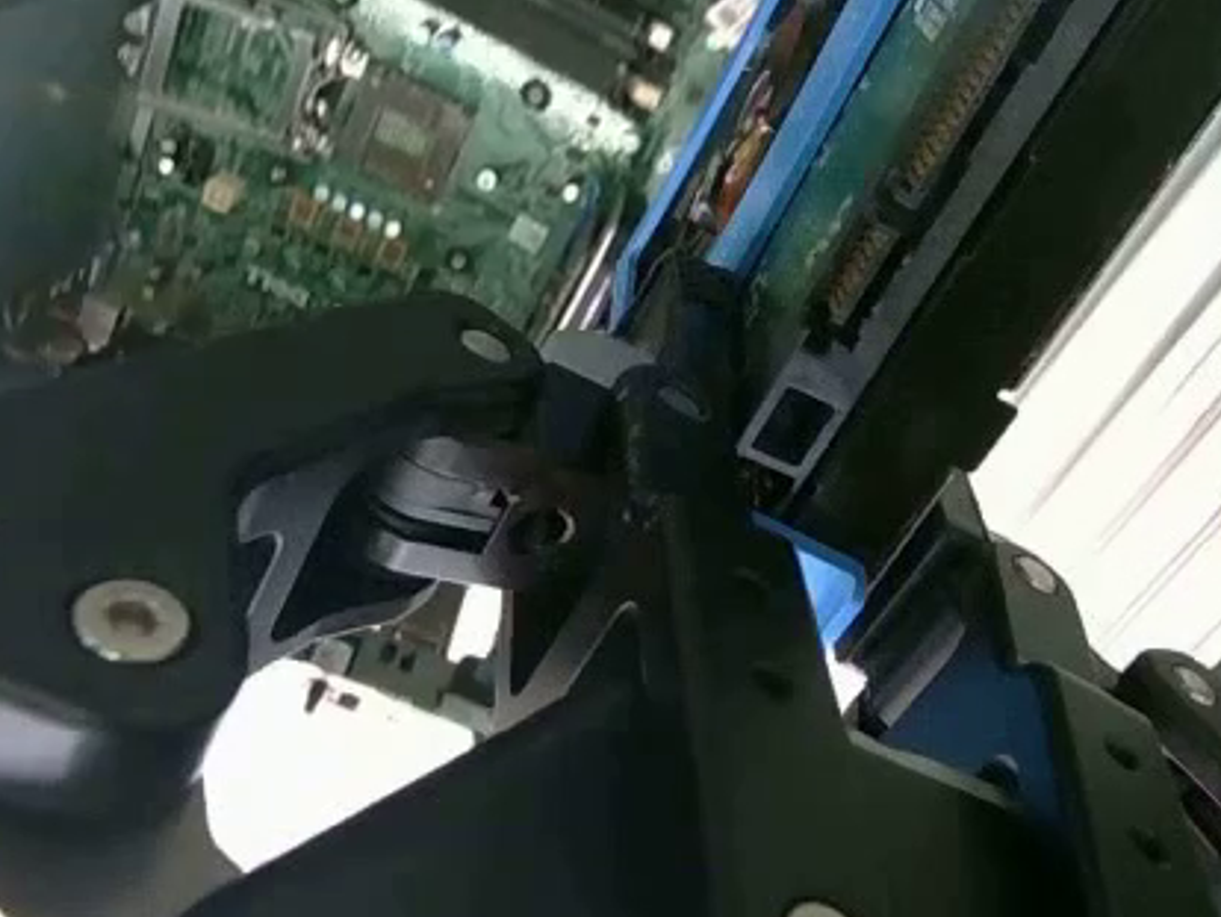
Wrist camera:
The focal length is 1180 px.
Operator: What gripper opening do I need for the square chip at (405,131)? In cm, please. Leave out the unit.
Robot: 4.0
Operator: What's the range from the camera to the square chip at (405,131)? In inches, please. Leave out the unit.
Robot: 17.2
